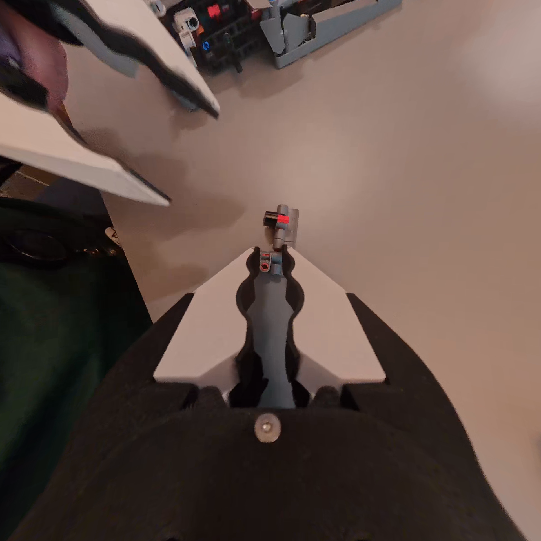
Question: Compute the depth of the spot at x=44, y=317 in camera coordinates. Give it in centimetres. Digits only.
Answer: 13.7

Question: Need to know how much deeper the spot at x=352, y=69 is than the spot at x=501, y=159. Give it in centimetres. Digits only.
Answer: 2.6

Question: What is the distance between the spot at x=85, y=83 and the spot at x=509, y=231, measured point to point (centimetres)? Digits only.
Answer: 36.2

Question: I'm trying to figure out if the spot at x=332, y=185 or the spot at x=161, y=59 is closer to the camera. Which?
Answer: spot at x=161, y=59

